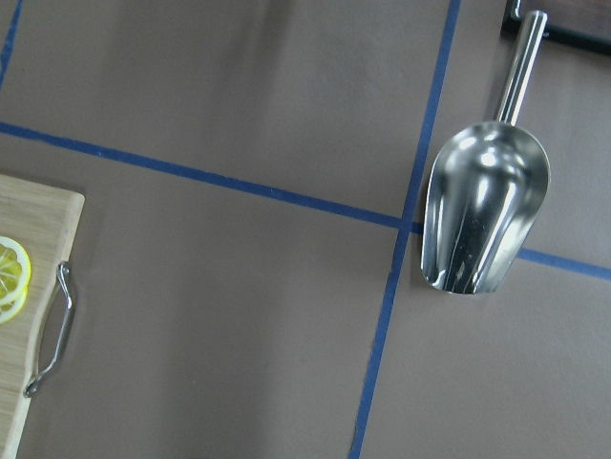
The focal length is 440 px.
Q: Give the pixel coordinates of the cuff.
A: I'd need a view that shows the cuff, and this one doesn't.
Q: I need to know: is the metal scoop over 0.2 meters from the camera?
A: yep
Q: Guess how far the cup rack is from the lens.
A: The camera can't see the cup rack from here.
